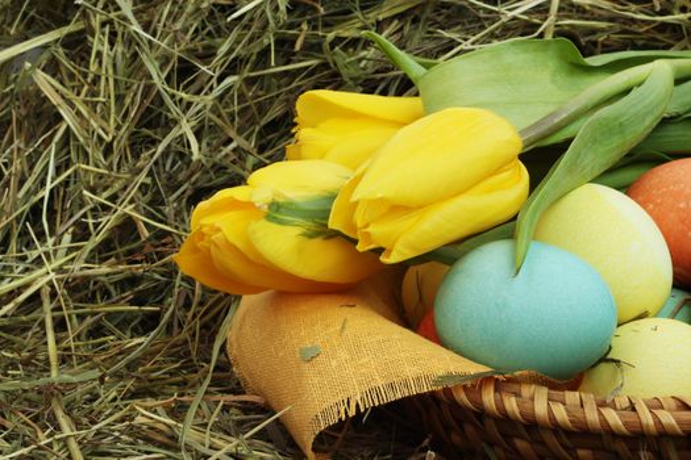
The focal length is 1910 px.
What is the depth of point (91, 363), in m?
0.668
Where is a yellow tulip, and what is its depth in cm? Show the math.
Position in the image: (274, 234)
Edges: (182, 247), (374, 255)
Apparent size = sqrt((374 - 182)^2 + (255 - 247)^2) = 192 px
Actual size ≈ 6.1 cm
Distance from the camera = focal length * actual size / apparent size = 1910 * 6.1 / 192 = 60.7 cm
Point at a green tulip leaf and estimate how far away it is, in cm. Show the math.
Position in the image: (598, 147)
Edges: (516, 266), (671, 66)
Apparent size = sqrt((671 - 516)^2 + (266 - 66)^2) = 253 px
Actual size ≈ 8.2 cm
Distance from the camera = focal length * actual size / apparent size = 1910 * 8.2 / 253 = 61.9 cm
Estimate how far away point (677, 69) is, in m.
0.657
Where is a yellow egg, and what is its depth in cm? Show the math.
Position in the image: (614, 246)
Edges: (563, 196), (665, 300)
Apparent size = sqrt((665 - 563)^2 + (300 - 196)^2) = 146 px
Actual size ≈ 4.5 cm
Distance from the camera = focal length * actual size / apparent size = 1910 * 4.5 / 146 = 58.9 cm
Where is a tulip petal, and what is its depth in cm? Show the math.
Position in the image: (440, 157)
Edges: (353, 193), (515, 129)
Apparent size = sqrt((515 - 353)^2 + (193 - 129)^2) = 174 px
Actual size ≈ 5.4 cm
Distance from the camera = focal length * actual size / apparent size = 1910 * 5.4 / 174 = 59.3 cm
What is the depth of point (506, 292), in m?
0.566
